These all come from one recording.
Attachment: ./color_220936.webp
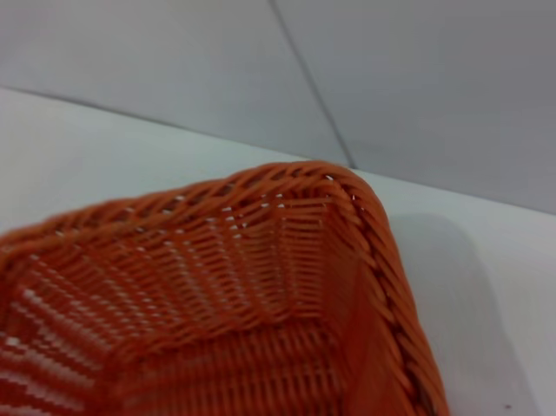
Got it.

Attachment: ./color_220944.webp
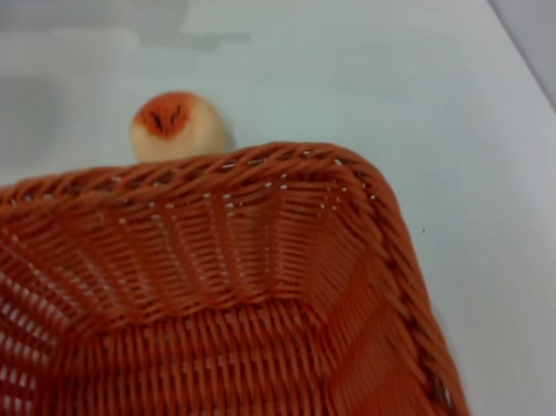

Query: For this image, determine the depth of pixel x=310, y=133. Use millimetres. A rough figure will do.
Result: Roughly 405 mm.
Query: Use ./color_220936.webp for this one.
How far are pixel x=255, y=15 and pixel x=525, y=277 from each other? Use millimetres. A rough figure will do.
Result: Around 198 mm.
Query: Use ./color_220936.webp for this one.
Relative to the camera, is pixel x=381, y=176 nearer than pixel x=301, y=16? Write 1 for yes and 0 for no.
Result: 0
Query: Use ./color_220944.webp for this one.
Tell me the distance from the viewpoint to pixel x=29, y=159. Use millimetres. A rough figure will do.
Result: I'd say 391 mm.
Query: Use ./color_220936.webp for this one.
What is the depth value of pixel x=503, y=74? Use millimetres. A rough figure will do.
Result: Approximately 224 mm.
